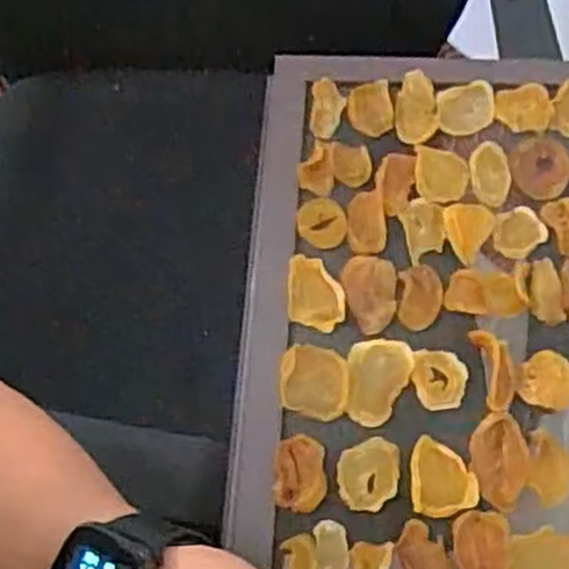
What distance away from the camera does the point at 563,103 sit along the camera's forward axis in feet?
1.481

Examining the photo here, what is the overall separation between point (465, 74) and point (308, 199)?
0.109 m

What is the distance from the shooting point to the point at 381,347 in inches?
15.00

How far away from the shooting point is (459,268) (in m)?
0.405

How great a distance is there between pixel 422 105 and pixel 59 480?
0.839 feet

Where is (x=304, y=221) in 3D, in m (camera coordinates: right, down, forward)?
(0.009, -0.028, 0.417)

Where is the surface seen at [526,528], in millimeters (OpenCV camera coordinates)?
(94, 95, 341)

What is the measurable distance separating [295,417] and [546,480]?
10.3cm

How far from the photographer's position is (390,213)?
42.5 centimetres

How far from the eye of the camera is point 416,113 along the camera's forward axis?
0.452 metres

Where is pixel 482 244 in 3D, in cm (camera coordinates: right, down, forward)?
(9.0, -1.7, 41.5)

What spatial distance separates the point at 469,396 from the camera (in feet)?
1.228

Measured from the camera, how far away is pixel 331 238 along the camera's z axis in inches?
16.38

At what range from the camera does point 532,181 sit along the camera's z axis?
0.429 m

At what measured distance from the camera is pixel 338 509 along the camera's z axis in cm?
34.1

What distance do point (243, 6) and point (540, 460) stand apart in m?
0.731
